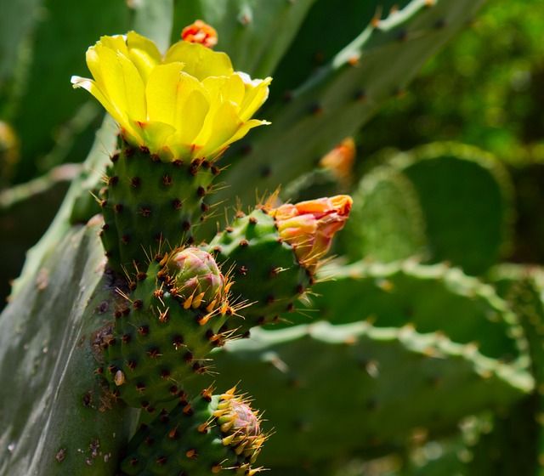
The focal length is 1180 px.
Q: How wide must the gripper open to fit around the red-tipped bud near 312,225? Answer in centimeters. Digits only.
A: 2.1
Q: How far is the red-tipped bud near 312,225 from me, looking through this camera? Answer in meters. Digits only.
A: 0.425
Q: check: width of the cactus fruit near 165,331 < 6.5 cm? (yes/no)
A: Yes
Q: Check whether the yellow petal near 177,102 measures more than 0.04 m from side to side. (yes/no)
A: No
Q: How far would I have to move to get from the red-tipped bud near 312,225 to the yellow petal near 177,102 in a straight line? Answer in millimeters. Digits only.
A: 68
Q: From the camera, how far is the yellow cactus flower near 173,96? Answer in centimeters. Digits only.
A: 39.7
